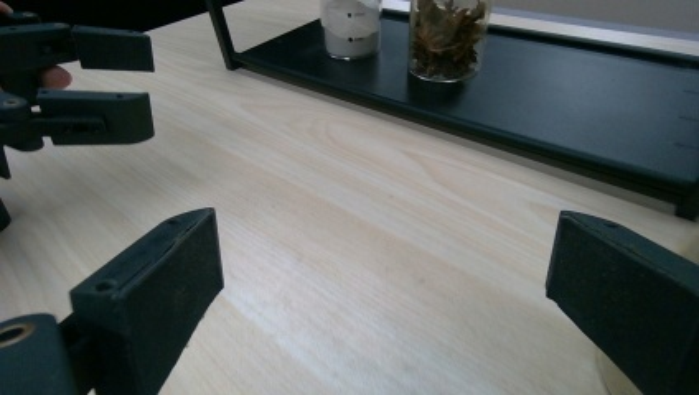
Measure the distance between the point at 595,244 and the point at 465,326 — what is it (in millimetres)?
88

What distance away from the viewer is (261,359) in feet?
0.49

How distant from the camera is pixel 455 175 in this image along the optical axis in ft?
0.75

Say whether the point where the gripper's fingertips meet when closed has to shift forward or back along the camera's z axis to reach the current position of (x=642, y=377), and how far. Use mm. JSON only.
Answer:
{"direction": "back", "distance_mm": 41}

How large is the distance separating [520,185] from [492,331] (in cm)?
10.4

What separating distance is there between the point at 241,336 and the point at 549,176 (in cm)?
20.1

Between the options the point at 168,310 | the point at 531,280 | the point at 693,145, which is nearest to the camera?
the point at 168,310

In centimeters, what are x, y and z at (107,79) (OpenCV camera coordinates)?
(-25.0, -12.4, 36.8)

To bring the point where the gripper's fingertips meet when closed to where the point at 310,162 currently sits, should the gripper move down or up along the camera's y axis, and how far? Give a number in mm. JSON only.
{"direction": "up", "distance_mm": 34}

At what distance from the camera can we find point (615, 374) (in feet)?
0.42

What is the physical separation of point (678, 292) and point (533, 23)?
467 mm

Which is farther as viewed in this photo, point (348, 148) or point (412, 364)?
point (348, 148)

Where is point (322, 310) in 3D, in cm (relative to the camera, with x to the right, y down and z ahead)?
(-1.2, 5.1, 16.5)

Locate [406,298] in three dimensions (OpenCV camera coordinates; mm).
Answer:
(27, 47, 167)

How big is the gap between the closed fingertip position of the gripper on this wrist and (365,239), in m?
0.08

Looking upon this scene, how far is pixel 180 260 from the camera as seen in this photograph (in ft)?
0.24

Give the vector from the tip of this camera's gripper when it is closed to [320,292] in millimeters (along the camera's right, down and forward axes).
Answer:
(-22, 37, 59)

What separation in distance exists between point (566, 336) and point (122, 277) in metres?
0.16

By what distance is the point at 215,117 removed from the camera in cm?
29.9

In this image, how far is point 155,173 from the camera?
0.25m

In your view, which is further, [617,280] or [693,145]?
[693,145]

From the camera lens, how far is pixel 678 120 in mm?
246

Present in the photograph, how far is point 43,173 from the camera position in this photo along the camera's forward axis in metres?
0.25

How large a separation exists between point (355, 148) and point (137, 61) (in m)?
0.15

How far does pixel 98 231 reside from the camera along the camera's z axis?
0.686 ft

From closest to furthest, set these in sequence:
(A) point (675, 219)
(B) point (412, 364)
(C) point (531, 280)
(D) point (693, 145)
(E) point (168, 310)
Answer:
1. (E) point (168, 310)
2. (B) point (412, 364)
3. (C) point (531, 280)
4. (A) point (675, 219)
5. (D) point (693, 145)
